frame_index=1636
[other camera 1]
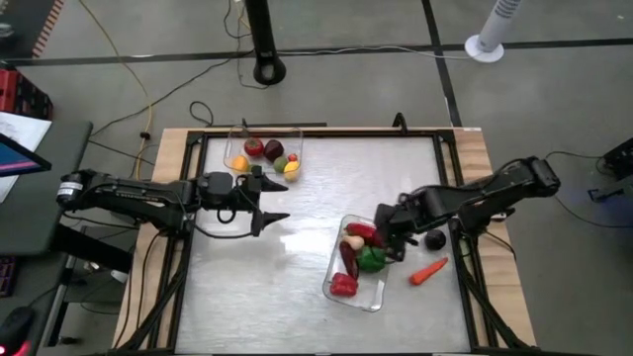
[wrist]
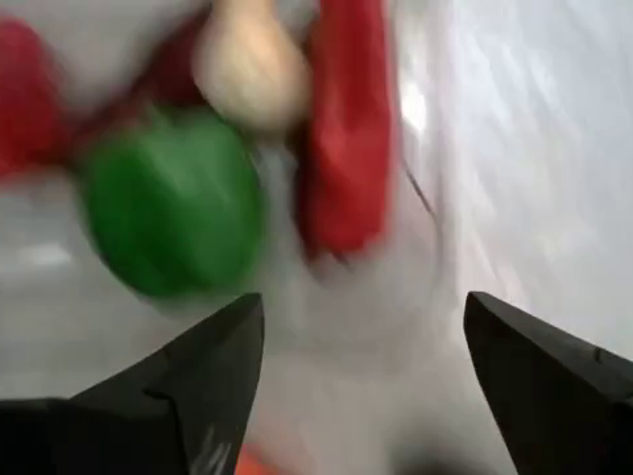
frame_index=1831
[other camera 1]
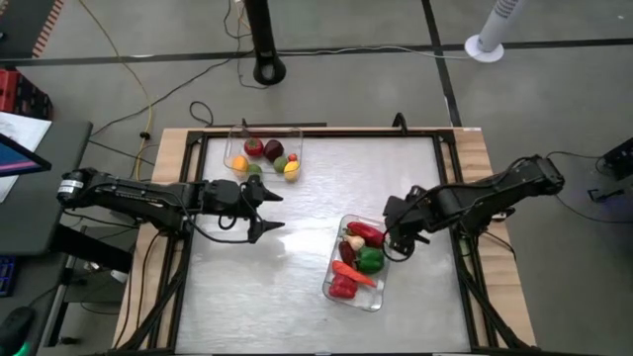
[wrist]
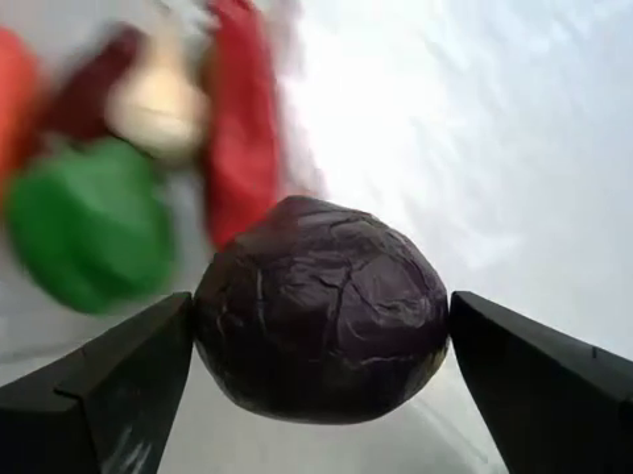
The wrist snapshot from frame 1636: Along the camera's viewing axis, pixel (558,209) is 23 cm out.
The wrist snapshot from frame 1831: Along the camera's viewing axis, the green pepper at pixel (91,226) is 17 cm out.
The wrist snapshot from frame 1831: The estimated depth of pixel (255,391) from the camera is 9 cm.
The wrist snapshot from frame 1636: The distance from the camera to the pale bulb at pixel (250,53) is 16 cm.
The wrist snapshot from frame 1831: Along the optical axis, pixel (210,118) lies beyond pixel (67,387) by 14 cm.
